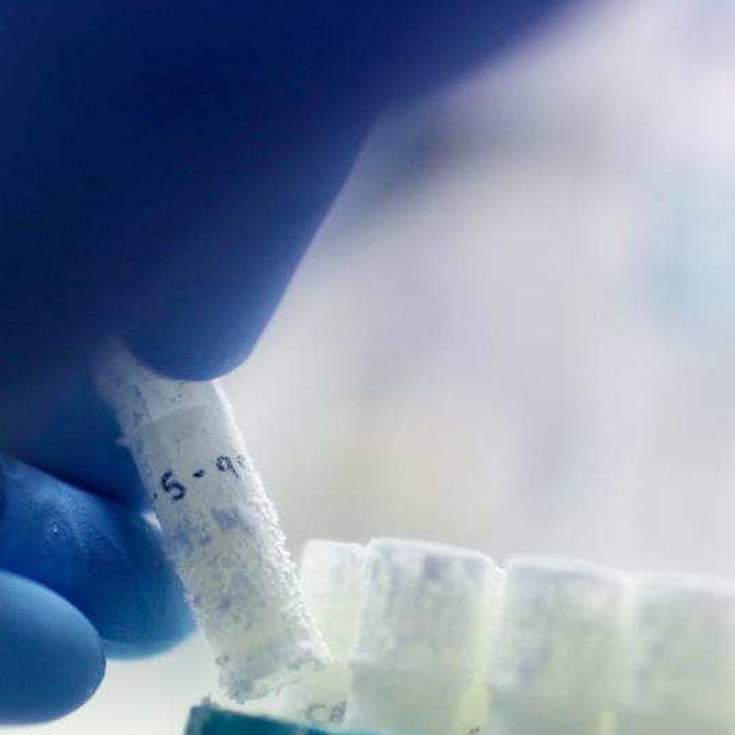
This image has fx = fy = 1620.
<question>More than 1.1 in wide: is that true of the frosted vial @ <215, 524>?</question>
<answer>no</answer>
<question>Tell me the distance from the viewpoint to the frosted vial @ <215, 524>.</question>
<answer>approx. 6.6 in</answer>
